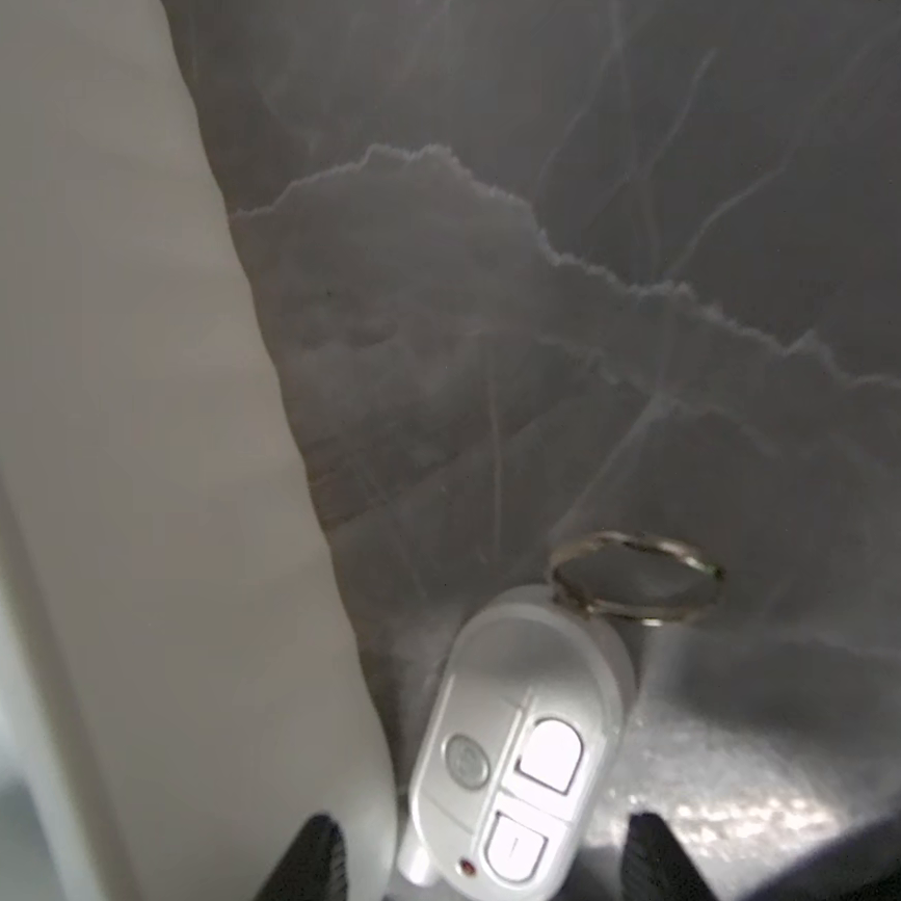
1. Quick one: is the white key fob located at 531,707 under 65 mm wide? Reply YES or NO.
YES
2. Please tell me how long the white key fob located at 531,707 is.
Around 50 mm
